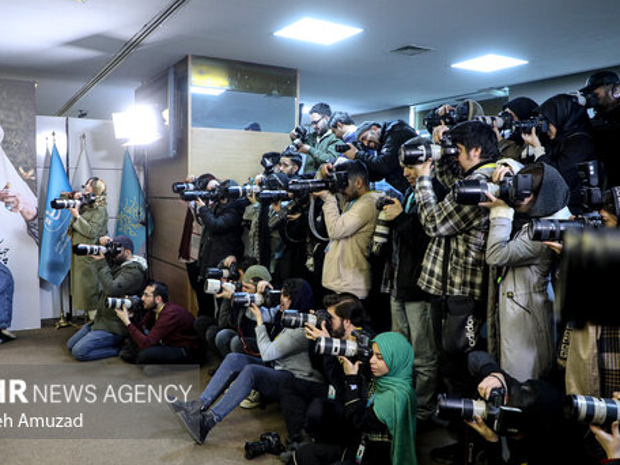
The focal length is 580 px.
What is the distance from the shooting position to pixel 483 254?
272cm

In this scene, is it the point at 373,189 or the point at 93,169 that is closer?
the point at 373,189

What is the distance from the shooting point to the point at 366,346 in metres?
2.56

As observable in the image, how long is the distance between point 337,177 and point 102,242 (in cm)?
263

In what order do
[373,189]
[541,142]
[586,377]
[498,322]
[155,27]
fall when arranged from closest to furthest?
[586,377], [498,322], [541,142], [373,189], [155,27]

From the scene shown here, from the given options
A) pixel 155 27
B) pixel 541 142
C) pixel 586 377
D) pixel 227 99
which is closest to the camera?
pixel 586 377

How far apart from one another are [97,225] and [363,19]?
3.40m

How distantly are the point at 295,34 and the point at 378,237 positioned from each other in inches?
86.5

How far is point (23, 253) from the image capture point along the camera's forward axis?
5876 mm

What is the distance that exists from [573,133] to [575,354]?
4.36ft

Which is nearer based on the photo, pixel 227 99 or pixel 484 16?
pixel 484 16

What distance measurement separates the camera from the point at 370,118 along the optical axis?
9.05m

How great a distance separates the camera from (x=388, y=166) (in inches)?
141

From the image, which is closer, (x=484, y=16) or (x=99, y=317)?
(x=484, y=16)

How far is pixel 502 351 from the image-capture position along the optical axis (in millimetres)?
2414

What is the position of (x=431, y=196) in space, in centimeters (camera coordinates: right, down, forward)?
(59, -17, 279)

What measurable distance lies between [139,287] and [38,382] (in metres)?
1.06

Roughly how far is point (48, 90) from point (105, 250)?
11.2 feet

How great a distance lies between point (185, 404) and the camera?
360 cm

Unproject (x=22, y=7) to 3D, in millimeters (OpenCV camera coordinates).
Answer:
(-2046, -1602, 4161)

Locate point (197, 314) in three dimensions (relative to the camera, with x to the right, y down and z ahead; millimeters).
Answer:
(-1094, 804, 5657)

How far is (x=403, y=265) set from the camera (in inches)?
124

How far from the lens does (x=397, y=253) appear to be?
3.18 metres
